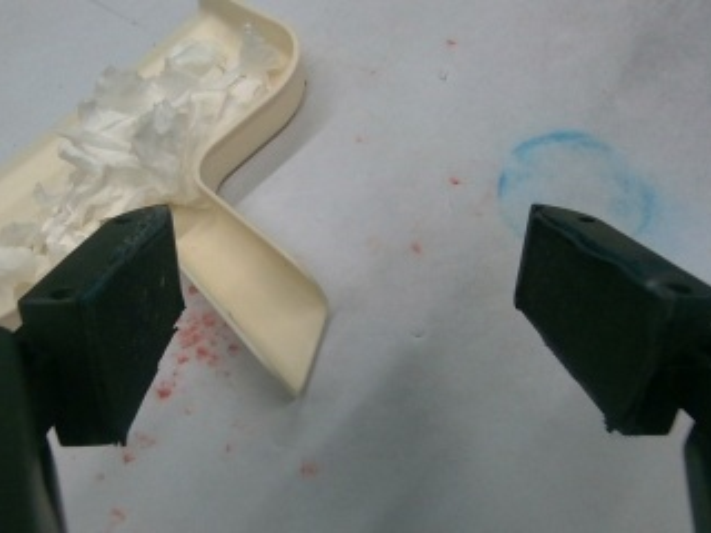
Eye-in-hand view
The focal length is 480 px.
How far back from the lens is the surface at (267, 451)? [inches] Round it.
About 5 inches.

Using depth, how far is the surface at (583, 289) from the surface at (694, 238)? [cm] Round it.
About 8 centimetres.

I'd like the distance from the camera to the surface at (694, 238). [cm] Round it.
About 15 centimetres.

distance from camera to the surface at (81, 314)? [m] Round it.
About 0.07 metres.

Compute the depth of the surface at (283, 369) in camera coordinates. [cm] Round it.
About 15 centimetres.

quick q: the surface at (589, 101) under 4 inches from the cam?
No.

